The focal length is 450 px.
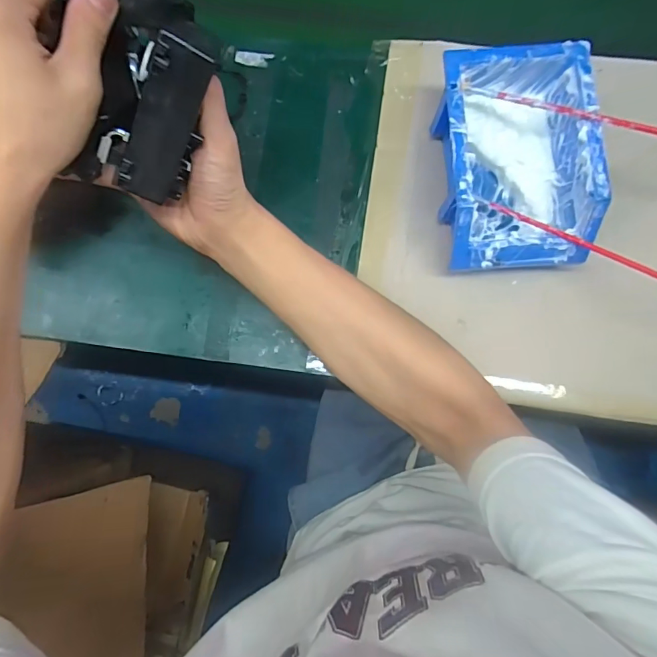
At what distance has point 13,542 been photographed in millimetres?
375

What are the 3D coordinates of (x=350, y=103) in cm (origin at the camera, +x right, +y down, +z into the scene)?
(2.3, -23.4, 46.3)

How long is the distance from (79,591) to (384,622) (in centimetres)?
33.2

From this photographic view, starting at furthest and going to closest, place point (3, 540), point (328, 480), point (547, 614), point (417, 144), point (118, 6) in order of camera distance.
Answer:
point (328, 480)
point (417, 144)
point (3, 540)
point (118, 6)
point (547, 614)

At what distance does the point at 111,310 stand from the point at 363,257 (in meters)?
0.25

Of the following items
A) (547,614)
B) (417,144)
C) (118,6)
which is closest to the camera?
(547,614)

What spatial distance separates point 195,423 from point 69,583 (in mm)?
729

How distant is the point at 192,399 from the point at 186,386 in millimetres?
37

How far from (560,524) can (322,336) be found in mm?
196

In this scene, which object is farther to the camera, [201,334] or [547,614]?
[201,334]

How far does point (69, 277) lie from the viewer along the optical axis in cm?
44.0

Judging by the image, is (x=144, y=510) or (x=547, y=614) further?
(x=144, y=510)

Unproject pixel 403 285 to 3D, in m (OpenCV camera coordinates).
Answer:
(0.073, -0.042, 0.431)

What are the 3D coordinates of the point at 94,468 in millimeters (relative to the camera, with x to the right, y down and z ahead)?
(-277, 165, 528)

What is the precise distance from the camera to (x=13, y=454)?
278 mm

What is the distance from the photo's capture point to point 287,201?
17.57 inches

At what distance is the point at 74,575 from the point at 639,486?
3.779ft

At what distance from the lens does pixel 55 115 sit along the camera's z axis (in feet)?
0.80

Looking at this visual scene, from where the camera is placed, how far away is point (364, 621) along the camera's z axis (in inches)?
9.88

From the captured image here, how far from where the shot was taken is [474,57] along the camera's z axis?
38.4cm

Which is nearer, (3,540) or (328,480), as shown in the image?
(3,540)

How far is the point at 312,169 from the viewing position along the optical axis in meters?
0.45

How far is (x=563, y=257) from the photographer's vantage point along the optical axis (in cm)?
39.6
